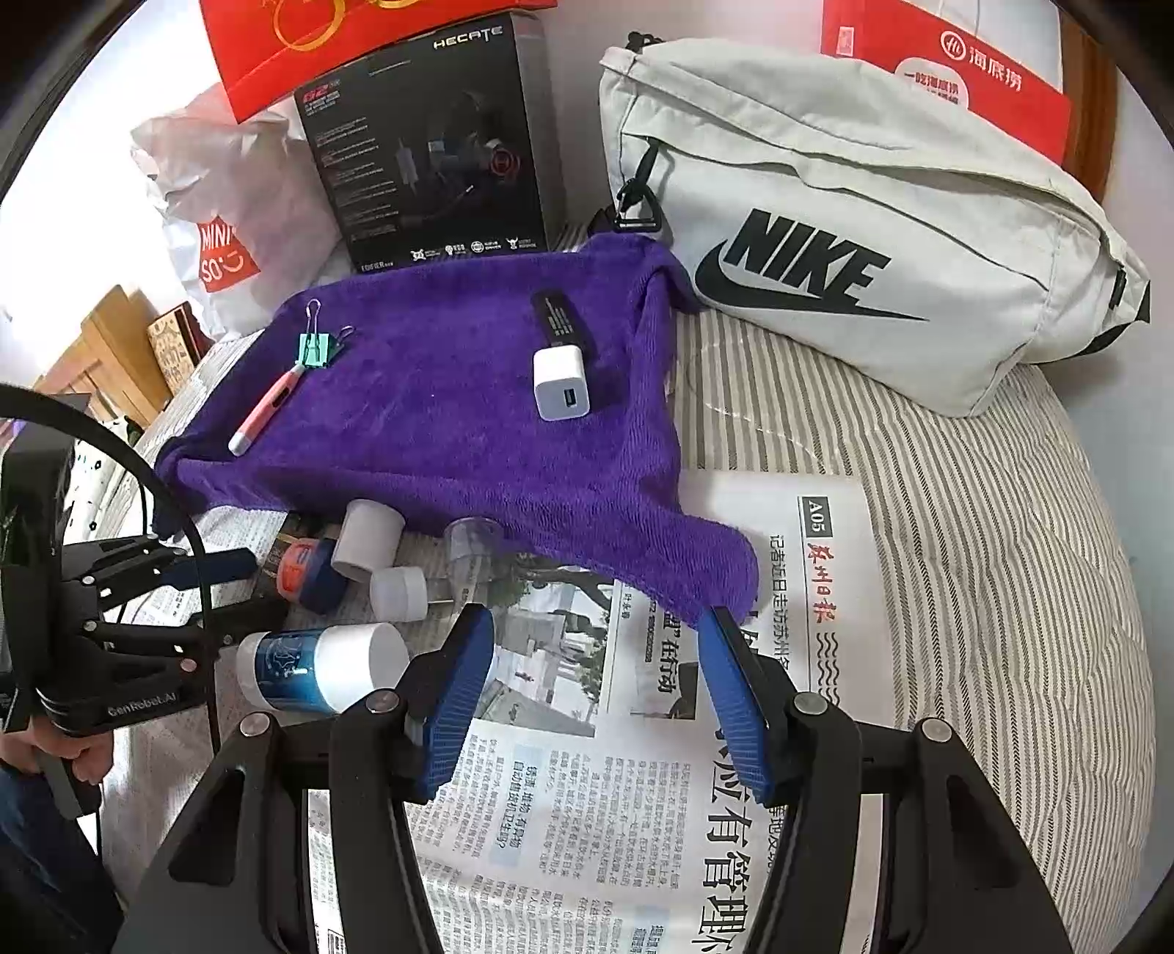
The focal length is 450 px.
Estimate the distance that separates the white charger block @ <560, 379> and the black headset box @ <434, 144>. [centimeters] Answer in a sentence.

The straight-line distance between the white charger block @ <560, 379> and the black headset box @ <434, 144> is 26.7 centimeters.

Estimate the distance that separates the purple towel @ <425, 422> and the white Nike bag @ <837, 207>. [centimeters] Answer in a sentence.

The straight-line distance between the purple towel @ <425, 422> and the white Nike bag @ <837, 207> is 26.1 centimeters.

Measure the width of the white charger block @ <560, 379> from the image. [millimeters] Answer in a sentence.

The white charger block @ <560, 379> measures 25 millimeters across.

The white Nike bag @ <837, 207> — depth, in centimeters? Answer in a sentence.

In camera coordinates, the white Nike bag @ <837, 207> has a depth of 17.7 centimeters.

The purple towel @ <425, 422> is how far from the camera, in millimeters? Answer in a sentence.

The estimated depth of the purple towel @ <425, 422> from the camera is 243 millimeters.

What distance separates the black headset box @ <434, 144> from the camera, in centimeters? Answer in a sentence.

The black headset box @ <434, 144> has a depth from the camera of 26.6 centimeters.

